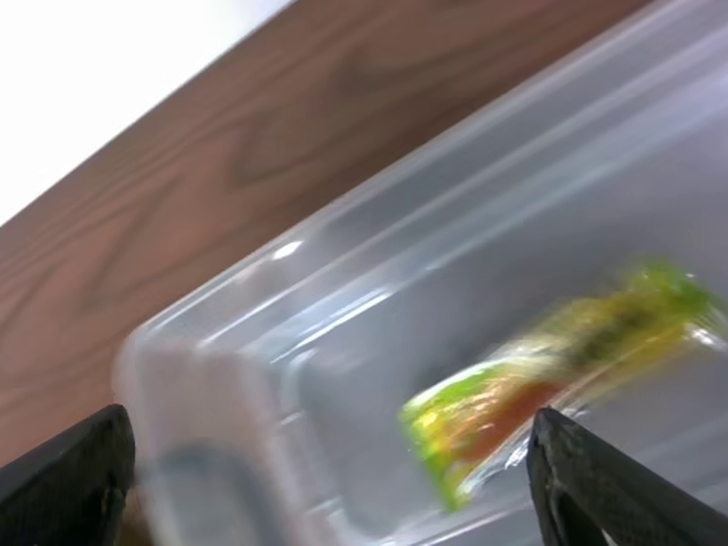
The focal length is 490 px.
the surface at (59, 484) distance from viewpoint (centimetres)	6.7
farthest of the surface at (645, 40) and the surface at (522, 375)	surface at (645, 40)
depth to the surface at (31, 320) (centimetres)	33.7
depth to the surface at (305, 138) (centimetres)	30.0
